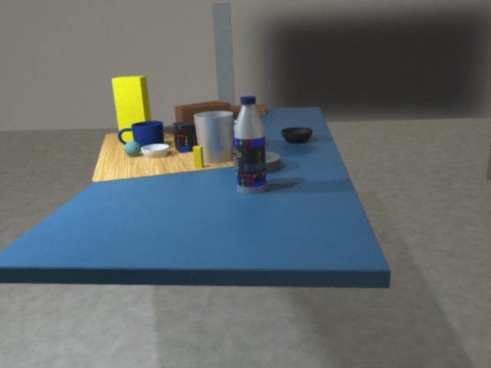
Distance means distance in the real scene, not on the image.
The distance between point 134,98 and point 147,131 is 15 cm.
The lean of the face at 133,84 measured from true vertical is 0°.
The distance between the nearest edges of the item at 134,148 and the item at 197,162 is 21 cm.
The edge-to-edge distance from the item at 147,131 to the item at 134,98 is 3 cm.
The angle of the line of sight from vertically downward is 71°.
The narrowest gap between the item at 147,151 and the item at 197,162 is 14 cm.
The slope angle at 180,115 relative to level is 90°.
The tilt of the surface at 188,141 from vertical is 0°.
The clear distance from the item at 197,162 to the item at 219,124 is 3 cm.
